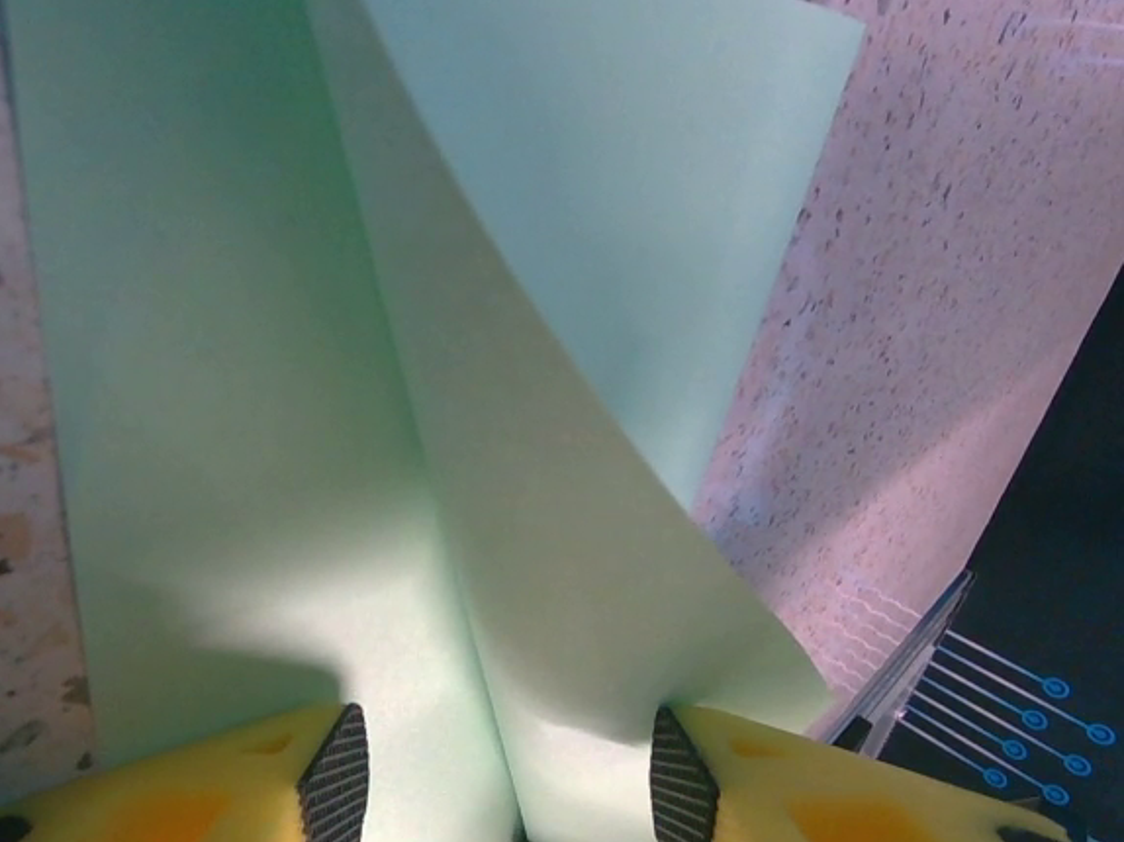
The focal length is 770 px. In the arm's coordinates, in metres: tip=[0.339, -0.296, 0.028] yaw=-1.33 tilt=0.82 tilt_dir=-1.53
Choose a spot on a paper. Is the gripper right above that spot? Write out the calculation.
Paper: pixel (269, 467)
Going straight down, the gripper lands at: (420, 667)
Offset right in the picture ≈ -0.014 m
Offset up in the picture ≈ 0.040 m
Picture right, in the arm's axes = (cos(yaw), sin(yaw)) = (cos(-1.33), sin(-1.33)) = (0.238, -0.971)
Picture up, in the arm's axes = (-sin(yaw), cos(yaw)) = (0.971, 0.238)
Move = offset right × picture right + offset up × picture up = -0.014 × (0.238, -0.971) + 0.040 × (0.971, 0.238) = (0.036, 0.023) m
New position = tip + move = (0.339, -0.296) + (0.036, 0.023) = (0.375, -0.273) m
Length of the move = √(0.036² + 0.023²) = 0.043 m
Lined up (within 0.02 m)? 0.043 ≥ 0.02, so no
